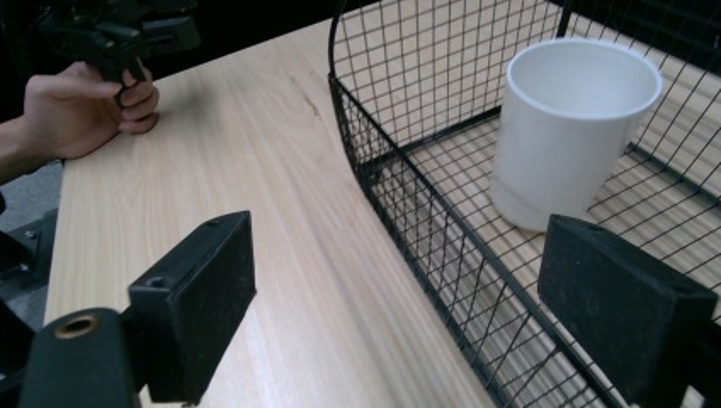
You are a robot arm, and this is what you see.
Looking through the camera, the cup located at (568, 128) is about 18 cm away.
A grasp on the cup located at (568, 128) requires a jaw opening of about 7 cm.
